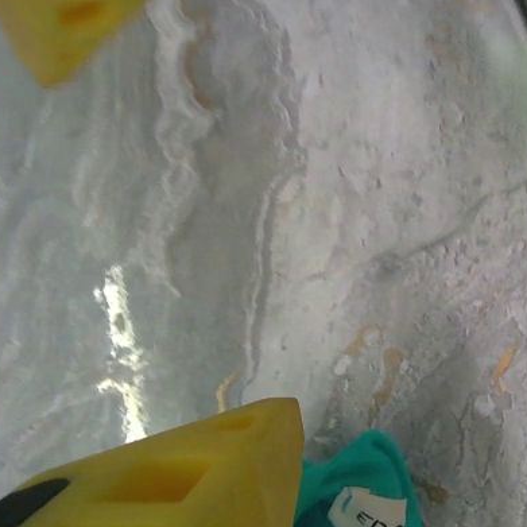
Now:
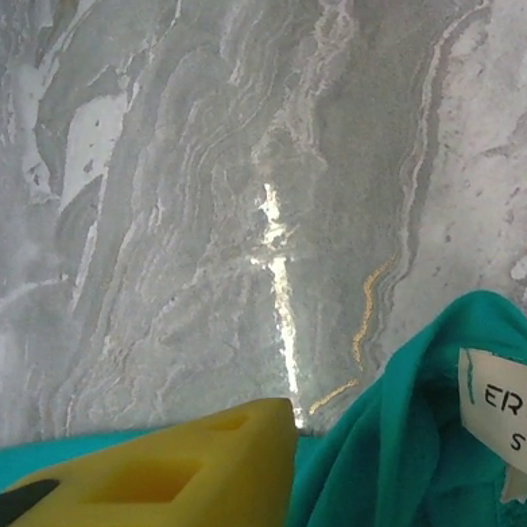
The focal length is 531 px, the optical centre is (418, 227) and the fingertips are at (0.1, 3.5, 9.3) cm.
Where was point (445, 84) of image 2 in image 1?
[274, 224]
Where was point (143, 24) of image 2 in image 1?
out of view
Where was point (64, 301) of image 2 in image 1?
out of view
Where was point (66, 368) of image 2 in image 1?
out of view
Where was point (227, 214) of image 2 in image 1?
[85, 343]
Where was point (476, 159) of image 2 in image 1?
[302, 283]
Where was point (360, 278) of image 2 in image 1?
[213, 387]
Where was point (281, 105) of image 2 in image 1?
[134, 244]
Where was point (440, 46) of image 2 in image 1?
[268, 194]
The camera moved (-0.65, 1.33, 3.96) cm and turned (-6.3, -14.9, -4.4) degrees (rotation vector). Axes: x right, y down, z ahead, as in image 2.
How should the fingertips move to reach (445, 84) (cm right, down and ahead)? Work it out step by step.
Same point in image 1: (274, 224)
Lens distortion: small
Without the rotation = (274, 224) rotated by (6.3, 14.9, 4.4) degrees = (418, 161)
Disparity in y = 161 - 84 = 77 px
Pixels from centre = 161 - 227 = -66 px
Depth = (focal length * move down - pixels from centre * move ahead) / disparity = (531 * 1.33 - (-66) * 3.96) / 77 = (706.23 - (-261.36)) / 77 = 967.59 / 77 = 12.6 cm
Right of the camera = (x - centre x) * depth / focal length = (445 - 418) * 12.6 / 531 = 0.6 cm
Down from the camera = (y - centre y) * depth / focal length = (84 - 227) * 12.6 / 531 = -3.4 cm
Offset = (right, down, depth) - fingertips = (0.6, -3.4, 12.6) - (0.1, 3.5, 9.3) = (0.5, -6.9, 3.3) cm
Would the fingertips close on that exact spot? no
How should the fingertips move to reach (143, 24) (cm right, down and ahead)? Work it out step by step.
Same point in image 1: out of view, so can't triangulate
Depth by eye ≈ 15.3 cm
Right of the camera = (x - centre x) * depth / focal length = (143 - 418) * 15.3 / 531 = -7.9 cm
Down from the camera = (y - centre y) * depth / focal length = (24 - 227) * 15.3 / 531 = -5.8 cm
Offset = (right, down, depth) - fingertips = (-7.9, -5.8, 15.3) - (0.1, 3.5, 9.3) = (-8.0, -9.3, 6.0) cm
Would the fingertips close on that exact spot? no
